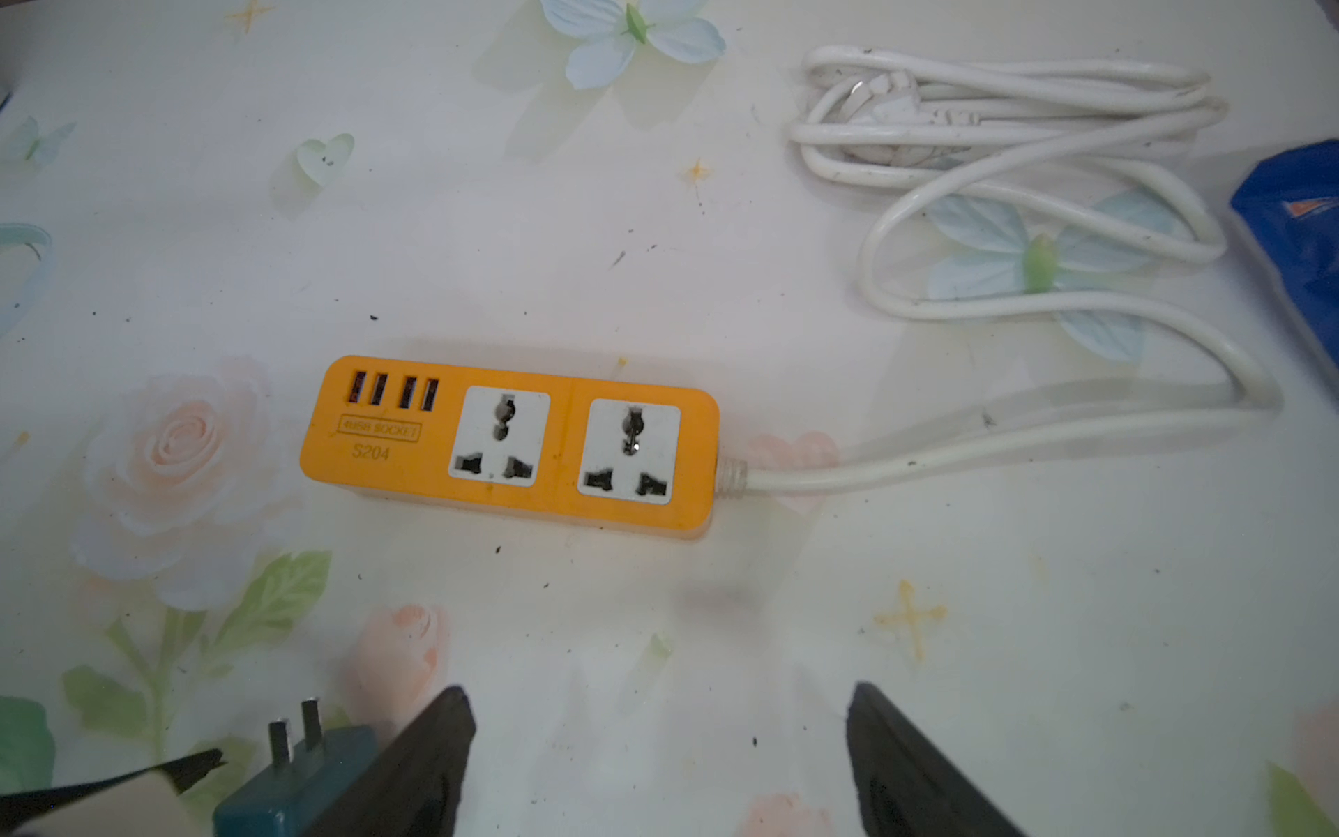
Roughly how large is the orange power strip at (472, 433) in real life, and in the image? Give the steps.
Physical size ≈ 15.8 cm
Edges: (314, 412), (715, 467)
Apparent size = √((715 - 314)² + (467 - 412)²) = 405 px
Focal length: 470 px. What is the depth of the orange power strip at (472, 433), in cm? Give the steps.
Distance = focal length × physical size / apparent size = 470 × 15.8 / 405 = 18.3 cm
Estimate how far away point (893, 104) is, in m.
0.199
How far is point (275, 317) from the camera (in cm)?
23.6
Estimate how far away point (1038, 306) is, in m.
0.195
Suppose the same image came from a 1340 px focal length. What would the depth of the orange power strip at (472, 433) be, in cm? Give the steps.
Distance = focal length × physical size / apparent size = 1340 × 15.8 / 405 = 52.3 cm
